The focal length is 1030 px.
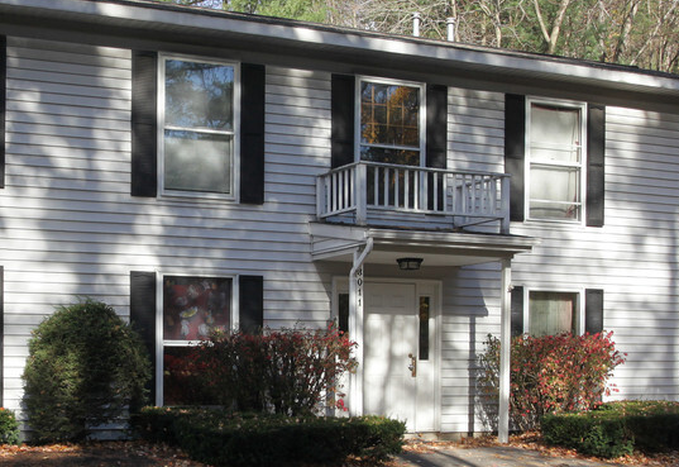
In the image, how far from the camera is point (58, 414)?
12.0m

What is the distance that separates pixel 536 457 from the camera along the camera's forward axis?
1340 cm

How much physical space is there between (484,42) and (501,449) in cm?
1628

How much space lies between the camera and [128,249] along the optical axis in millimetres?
13123

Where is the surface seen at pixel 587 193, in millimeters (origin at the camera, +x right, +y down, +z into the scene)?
(3853, -633, 16358)

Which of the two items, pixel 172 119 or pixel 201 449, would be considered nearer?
pixel 201 449

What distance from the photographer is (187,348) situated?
43.9ft

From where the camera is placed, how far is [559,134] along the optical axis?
1639 centimetres

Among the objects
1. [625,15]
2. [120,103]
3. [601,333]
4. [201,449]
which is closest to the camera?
[201,449]

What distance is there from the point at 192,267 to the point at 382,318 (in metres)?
3.01

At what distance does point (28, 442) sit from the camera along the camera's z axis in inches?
482

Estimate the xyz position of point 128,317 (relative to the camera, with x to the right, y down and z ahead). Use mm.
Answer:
(-2700, 1065, 13016)

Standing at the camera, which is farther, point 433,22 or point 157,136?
point 433,22

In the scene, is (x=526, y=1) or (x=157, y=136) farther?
(x=526, y=1)

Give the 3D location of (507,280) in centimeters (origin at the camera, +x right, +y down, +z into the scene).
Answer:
(228, 64, 1420)

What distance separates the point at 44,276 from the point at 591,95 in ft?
29.2

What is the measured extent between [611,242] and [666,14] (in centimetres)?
1320

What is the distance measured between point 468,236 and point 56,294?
537 cm

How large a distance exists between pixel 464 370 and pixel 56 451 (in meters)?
6.26

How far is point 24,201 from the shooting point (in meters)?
12.6

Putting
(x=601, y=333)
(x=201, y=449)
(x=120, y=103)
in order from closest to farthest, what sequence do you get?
(x=201, y=449)
(x=120, y=103)
(x=601, y=333)

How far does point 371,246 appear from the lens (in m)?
12.8

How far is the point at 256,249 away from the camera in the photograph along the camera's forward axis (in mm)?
13864
